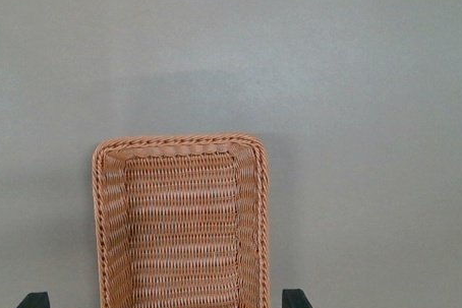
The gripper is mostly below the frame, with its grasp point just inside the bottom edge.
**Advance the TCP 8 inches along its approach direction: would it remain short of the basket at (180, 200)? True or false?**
true

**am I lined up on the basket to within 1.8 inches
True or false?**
false

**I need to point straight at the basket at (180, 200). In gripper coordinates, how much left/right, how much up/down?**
0.1 inches to the left, 2.4 inches down

